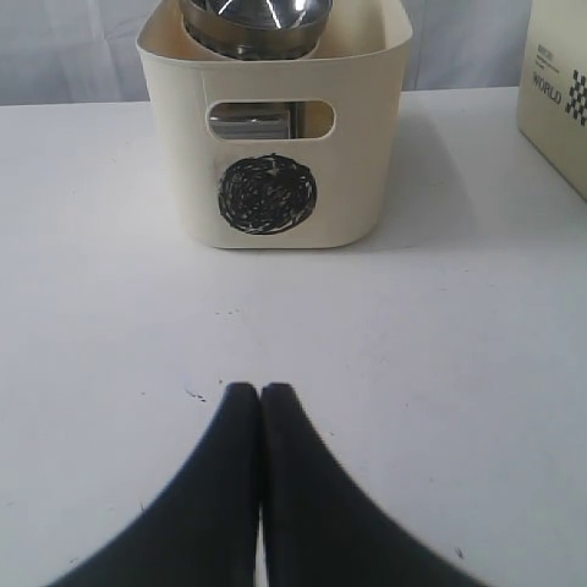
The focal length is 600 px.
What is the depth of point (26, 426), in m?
0.316
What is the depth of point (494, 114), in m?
0.628
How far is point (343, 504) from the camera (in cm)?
7.6
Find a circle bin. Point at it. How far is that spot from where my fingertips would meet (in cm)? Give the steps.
Where the fingertips would meet: at (259, 427), depth: about 12.0 cm
Circle bin: at (306, 188), depth: about 40.4 cm
Forward = object depth - fingertip depth = 40.4 - 12.0 = 28.4 cm
Right of the fingertips: about 3.5 cm
Down from the fingertips: about -8.4 cm
Distance = sqrt(forward^2 + right^2 + down^2) = sqrt(28.4^2 + 3.5^2 + (-8.4)^2) = 29.8 cm
